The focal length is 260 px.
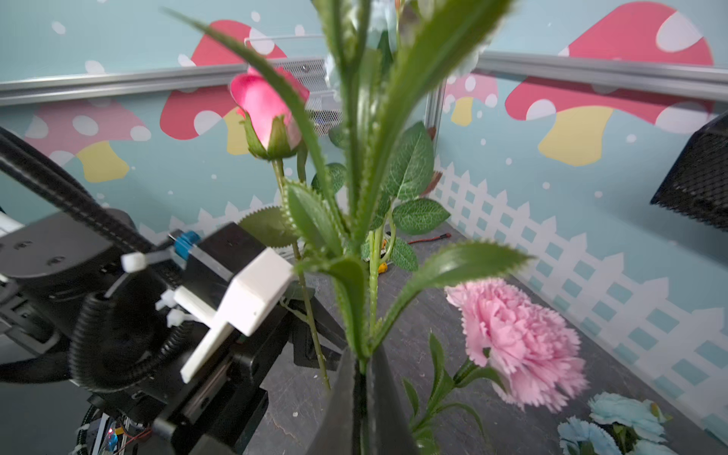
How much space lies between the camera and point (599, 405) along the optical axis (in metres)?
0.382

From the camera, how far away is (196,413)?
14.2 centimetres

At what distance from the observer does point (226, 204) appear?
0.628m

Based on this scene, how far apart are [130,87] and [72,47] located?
83 millimetres

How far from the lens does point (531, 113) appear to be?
53.8cm

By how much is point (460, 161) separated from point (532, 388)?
0.707m

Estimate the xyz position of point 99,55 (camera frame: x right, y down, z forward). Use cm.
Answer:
(-42.4, -25.1, 41.5)

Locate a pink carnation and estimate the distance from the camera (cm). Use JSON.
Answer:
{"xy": [516, 342], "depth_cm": 11.8}

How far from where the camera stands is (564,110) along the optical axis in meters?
0.486

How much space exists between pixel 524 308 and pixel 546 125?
0.536 meters

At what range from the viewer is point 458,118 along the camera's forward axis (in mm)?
711

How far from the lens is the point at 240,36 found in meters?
0.485

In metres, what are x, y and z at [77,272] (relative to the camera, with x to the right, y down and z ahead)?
(-0.149, 0.026, 0.135)

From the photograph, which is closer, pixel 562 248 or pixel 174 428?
pixel 174 428

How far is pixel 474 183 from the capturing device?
71.5cm

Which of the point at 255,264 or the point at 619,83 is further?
the point at 619,83

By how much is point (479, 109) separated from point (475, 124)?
35mm

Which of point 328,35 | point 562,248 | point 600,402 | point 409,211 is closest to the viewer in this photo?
point 328,35
